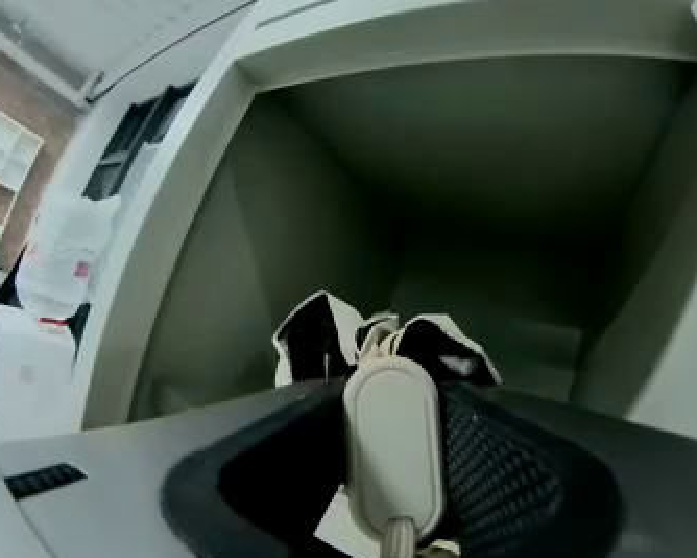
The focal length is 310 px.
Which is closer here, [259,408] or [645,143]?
[259,408]

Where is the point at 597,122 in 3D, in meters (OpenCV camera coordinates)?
(0.151, -0.091, 0.139)

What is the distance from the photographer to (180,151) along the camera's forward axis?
0.553 feet

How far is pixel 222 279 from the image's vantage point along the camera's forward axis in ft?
0.817

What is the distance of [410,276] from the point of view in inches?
19.51

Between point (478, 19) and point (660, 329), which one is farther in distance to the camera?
point (660, 329)

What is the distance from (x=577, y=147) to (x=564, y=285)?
0.888 feet

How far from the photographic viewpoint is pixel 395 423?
3.98 inches

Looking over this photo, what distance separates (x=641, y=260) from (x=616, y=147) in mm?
86

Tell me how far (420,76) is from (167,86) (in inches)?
147.45

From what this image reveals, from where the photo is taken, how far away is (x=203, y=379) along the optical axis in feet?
0.809

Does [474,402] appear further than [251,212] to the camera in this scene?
No

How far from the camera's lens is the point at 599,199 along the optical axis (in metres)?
0.220

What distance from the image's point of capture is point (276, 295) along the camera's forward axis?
0.303 meters

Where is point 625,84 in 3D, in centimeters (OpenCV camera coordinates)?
(14.4, -9.7, 10.6)

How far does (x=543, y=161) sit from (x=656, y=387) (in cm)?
17.1

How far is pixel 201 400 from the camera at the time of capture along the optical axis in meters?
0.222

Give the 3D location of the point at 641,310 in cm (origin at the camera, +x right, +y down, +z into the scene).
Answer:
(19.5, 3.1, 16.3)

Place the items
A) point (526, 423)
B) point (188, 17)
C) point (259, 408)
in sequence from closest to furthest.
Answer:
1. point (526, 423)
2. point (259, 408)
3. point (188, 17)

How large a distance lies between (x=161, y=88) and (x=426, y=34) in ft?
12.895

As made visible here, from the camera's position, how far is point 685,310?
0.339 feet

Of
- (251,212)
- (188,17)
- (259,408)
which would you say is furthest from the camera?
(188,17)

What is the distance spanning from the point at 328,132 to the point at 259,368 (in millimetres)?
224
